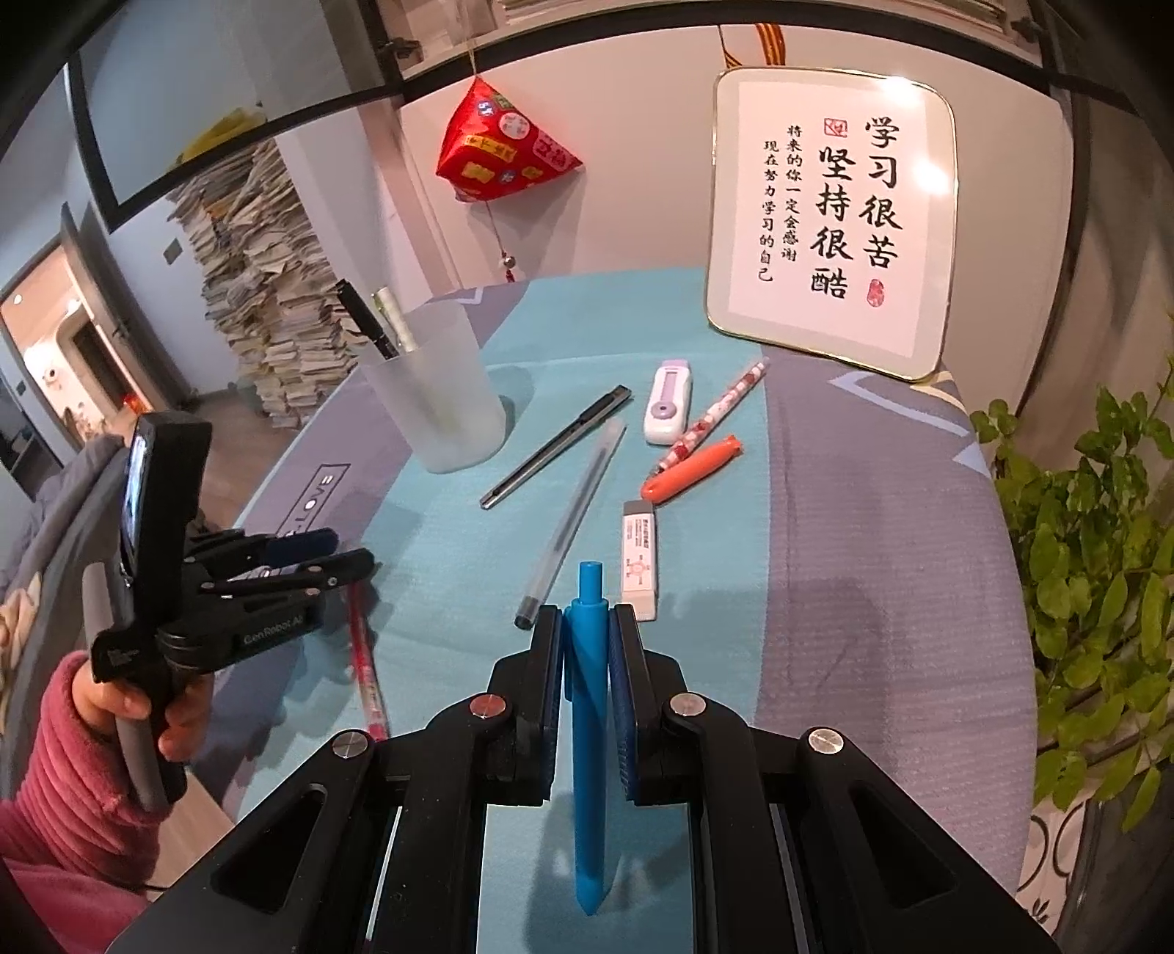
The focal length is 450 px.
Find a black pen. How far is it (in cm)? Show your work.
Pixel: (617, 395)
Edges: (481, 505), (627, 389)
Span in pixels = √((627 - 481)² + (505 - 389)²) = 186 px
True span ≈ 12.5 cm
Depth = focal length × true span / span in pixels = 450 × 12.5 / 186 = 30.2 cm
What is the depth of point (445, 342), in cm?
24.0
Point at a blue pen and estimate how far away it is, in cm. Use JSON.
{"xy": [588, 610], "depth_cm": 11.7}
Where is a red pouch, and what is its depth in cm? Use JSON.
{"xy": [495, 153], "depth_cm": 44.5}
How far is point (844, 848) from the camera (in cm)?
4.1
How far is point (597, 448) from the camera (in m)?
0.28
